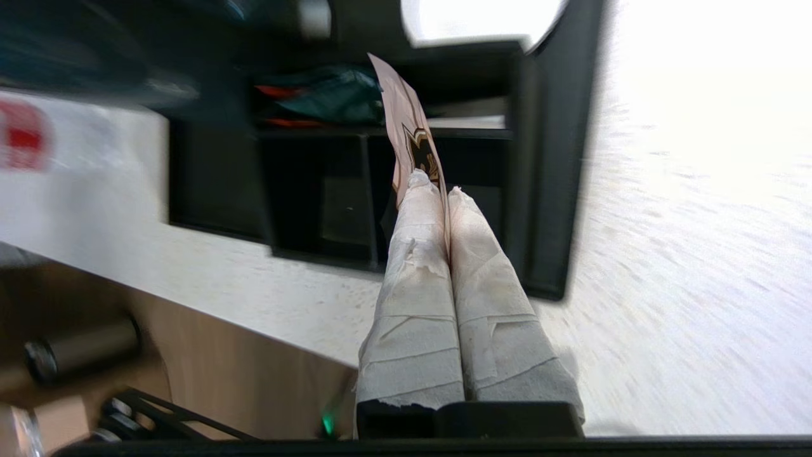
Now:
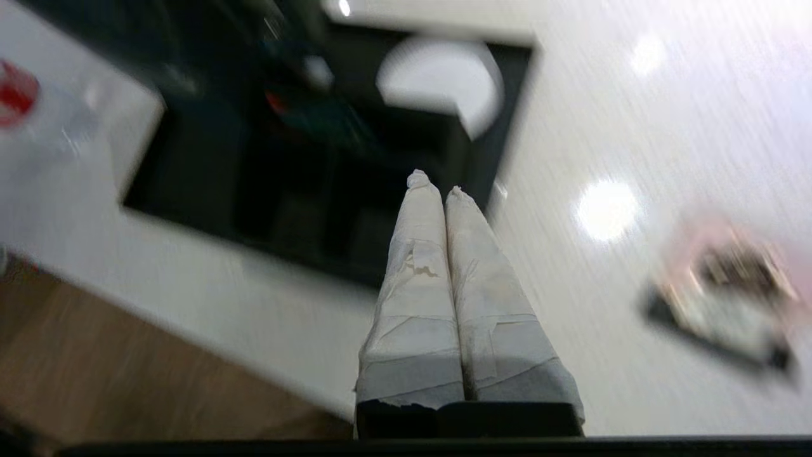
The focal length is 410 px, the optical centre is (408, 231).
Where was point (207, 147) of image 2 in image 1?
[223, 138]
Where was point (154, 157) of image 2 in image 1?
[176, 161]
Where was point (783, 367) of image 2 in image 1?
out of view
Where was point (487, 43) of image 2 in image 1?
out of view
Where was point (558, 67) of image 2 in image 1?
out of view
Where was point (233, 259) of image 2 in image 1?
[284, 260]
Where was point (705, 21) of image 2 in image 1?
out of view
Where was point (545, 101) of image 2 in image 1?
out of view
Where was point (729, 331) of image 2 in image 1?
out of view
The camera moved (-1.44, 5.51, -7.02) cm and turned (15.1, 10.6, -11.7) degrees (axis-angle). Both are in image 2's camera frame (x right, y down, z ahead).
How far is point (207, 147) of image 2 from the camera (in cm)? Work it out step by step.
Match in image 1: (223, 138)
Lens distortion: small
Without the rotation = (223, 138) rotated by (-15.1, -10.6, 11.7) degrees = (146, 198)
Parallax in x = 146 - 207 = -61 px
Pixels from centre = 146 - 408 = -262 px
Depth = (focal length · move right - pixels from centre · move ahead) / parallax = (410 · (-1.44) - (-262) · (-7.02)) / (-61) = (-590.4 - 1839.24) / (-61) = -2429.64 / (-61) = 39.8 cm
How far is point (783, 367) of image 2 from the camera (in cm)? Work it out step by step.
Match in image 1: out of view, so can't triangulate
Depth by eye ≈ 25.5 cm
